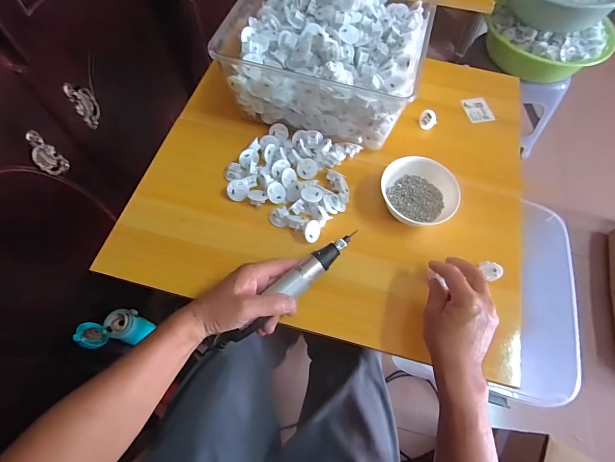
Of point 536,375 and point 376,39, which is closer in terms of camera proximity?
point 376,39

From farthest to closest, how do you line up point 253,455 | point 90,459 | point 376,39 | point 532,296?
point 532,296 > point 376,39 > point 253,455 > point 90,459

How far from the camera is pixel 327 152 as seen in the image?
0.578 m

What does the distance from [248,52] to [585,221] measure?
1161 mm

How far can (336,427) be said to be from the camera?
1.596ft

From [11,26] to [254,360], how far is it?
553 millimetres

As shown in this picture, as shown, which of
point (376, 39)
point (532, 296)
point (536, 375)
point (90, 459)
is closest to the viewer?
point (90, 459)

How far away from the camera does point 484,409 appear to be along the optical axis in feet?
1.210

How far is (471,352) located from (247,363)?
31.9 centimetres

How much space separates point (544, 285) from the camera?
0.815 m

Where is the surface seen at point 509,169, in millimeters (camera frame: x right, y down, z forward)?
(339, -103, 580)

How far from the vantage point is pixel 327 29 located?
21.74 inches

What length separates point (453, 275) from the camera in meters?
0.418

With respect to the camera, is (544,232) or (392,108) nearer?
(392,108)

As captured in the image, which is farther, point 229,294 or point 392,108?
point 392,108

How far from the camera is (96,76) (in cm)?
60.1

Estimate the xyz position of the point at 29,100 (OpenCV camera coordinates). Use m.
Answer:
(-0.398, -0.188, 0.506)

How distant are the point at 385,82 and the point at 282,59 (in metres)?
0.171

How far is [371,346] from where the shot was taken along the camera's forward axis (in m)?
0.452

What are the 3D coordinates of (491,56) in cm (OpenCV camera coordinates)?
(51.2, -48.5, 96.0)

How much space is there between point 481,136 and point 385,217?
241 millimetres

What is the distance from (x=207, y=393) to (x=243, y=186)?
0.307 metres

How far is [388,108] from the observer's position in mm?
496
